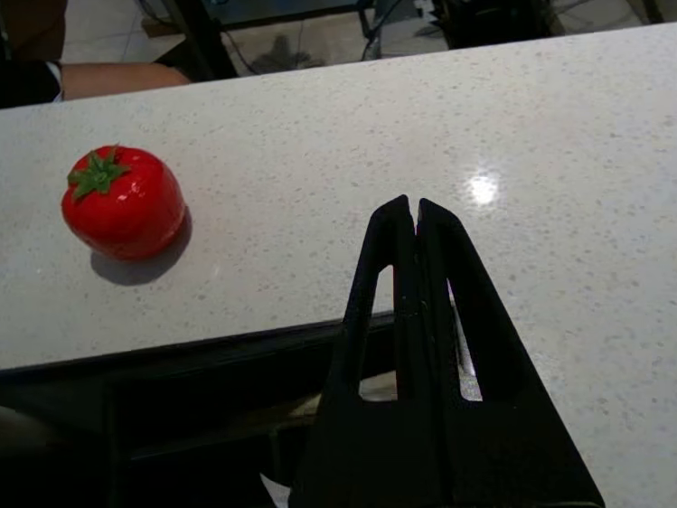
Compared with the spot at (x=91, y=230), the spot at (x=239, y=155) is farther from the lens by 2.8 inches.
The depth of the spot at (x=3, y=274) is 17.9 inches.
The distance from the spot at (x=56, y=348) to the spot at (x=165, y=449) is 7.2 inches.
